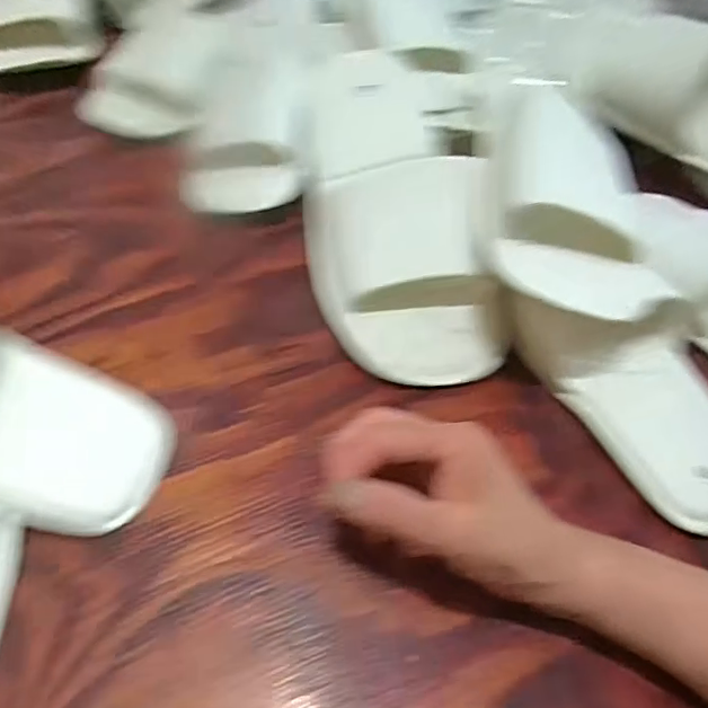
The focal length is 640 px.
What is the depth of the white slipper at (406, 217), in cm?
45.3
